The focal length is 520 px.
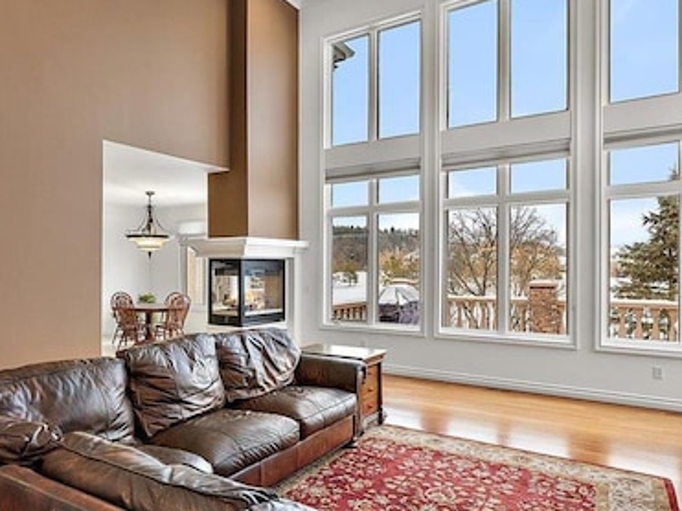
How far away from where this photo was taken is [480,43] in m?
6.52

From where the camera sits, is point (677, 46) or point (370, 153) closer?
point (677, 46)

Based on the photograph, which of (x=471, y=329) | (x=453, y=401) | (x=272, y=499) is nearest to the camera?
(x=272, y=499)

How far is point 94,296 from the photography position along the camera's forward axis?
15.4ft

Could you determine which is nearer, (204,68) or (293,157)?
(204,68)

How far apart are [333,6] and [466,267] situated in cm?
399

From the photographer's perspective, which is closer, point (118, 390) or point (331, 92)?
point (118, 390)

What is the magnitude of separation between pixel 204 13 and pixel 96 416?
17.1ft

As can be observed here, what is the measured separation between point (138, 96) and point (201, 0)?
1669mm

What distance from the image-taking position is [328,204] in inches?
291

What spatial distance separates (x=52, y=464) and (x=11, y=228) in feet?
11.1

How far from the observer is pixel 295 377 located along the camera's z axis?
4084 mm

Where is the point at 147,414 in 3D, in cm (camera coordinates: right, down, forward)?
(-107, 88, 277)

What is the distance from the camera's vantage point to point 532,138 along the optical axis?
607cm

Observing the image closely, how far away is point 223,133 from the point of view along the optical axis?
21.1 feet

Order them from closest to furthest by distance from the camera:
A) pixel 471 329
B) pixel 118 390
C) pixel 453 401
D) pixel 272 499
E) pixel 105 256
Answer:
pixel 272 499 → pixel 118 390 → pixel 453 401 → pixel 471 329 → pixel 105 256

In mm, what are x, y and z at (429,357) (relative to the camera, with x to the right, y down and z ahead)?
(1031, 1241, 6481)

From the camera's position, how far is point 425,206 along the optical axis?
661 centimetres

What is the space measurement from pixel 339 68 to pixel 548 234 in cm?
362

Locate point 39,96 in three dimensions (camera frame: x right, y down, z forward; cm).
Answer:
(-261, -138, 426)

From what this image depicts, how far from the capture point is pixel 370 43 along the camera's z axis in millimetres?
7225

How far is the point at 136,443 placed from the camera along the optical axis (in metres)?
2.64

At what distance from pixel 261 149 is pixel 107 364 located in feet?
14.5
